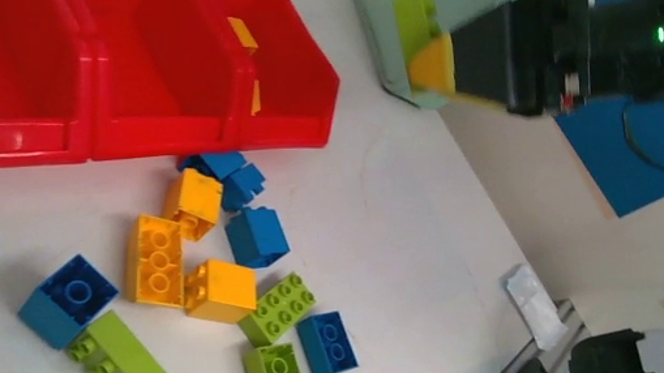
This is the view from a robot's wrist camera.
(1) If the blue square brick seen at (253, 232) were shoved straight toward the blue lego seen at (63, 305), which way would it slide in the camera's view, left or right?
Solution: left
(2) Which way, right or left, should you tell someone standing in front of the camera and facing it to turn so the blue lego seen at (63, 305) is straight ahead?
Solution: right
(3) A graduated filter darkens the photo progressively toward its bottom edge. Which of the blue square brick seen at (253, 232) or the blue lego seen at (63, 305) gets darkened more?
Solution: the blue lego
